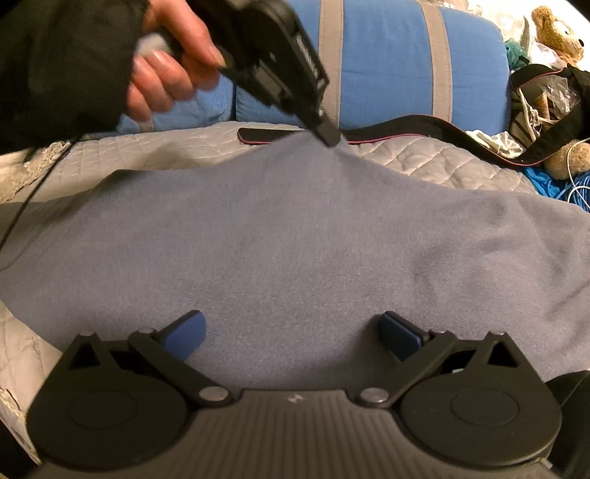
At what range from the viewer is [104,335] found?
4.45 inches

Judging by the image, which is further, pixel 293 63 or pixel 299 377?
pixel 293 63

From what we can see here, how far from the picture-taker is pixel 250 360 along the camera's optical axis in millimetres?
127

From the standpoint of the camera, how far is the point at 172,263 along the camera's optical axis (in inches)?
6.64

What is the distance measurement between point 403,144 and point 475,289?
30.9cm

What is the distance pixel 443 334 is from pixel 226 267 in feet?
0.426

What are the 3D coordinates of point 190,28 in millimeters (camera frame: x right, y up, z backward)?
(-64, 137, -120)

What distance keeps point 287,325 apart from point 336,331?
0.027 metres

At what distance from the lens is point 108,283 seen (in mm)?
150

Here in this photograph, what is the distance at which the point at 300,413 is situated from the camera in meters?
0.050

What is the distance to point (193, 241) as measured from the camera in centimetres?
18.2

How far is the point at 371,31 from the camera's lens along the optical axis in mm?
381

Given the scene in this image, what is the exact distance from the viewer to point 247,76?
0.656ft

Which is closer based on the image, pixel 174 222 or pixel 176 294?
pixel 176 294

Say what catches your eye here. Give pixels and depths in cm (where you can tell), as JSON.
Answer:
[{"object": "teddy bear", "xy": [556, 33]}, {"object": "grey-blue fleece garment", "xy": [295, 235], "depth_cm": 19.0}, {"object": "blue pillow", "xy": [387, 59], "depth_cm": 39.8}]

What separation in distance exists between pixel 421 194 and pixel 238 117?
0.421m

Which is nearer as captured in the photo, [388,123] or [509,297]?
[509,297]

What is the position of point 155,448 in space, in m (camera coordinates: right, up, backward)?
(-0.025, -0.037, -0.036)
